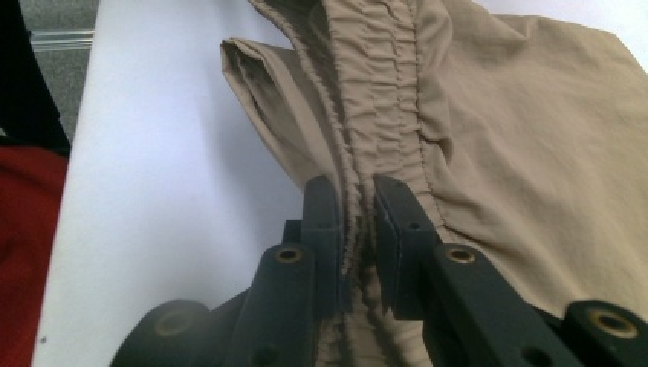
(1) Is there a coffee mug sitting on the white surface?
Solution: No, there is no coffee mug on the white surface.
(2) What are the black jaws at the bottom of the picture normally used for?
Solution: They are used for gripping and holding objects.
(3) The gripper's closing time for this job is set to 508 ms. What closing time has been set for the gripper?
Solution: 508 ms
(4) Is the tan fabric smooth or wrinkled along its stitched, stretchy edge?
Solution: Wrinkled
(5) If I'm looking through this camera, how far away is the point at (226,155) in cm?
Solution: approx. 16.4 cm
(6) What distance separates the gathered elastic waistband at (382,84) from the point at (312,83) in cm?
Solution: approx. 2.5 cm
